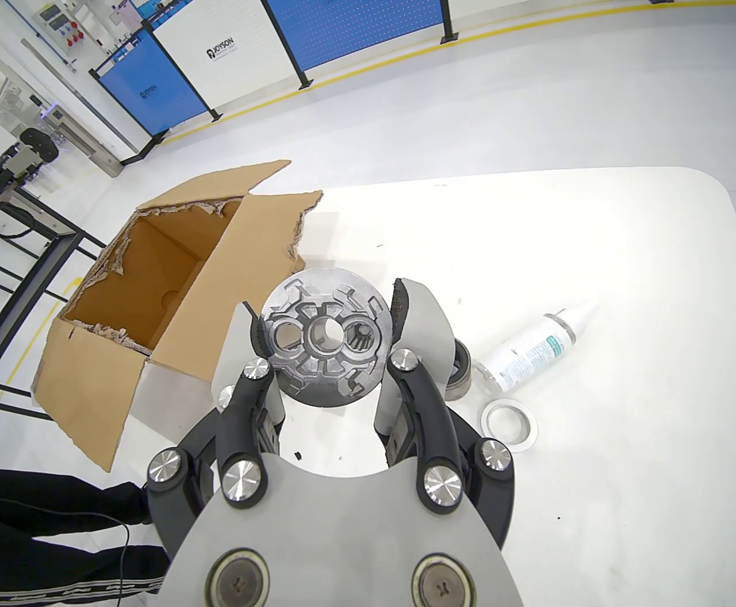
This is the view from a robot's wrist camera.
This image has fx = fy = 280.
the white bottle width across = 40 mm.
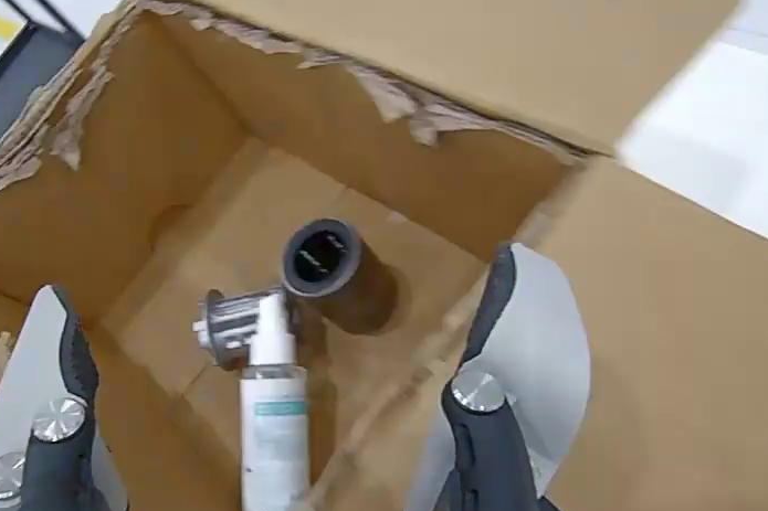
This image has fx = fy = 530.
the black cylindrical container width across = 46 mm.
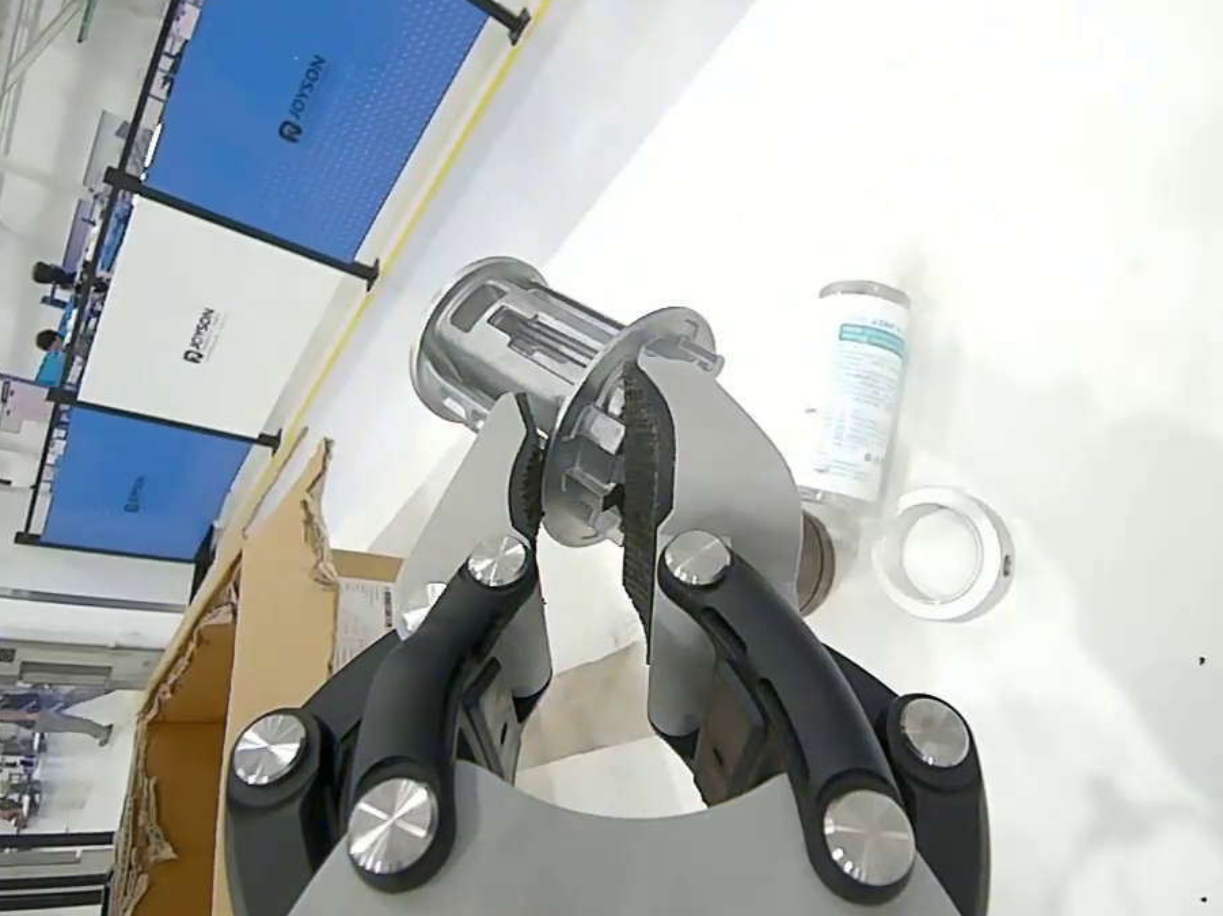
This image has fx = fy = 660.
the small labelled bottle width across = 33 mm.
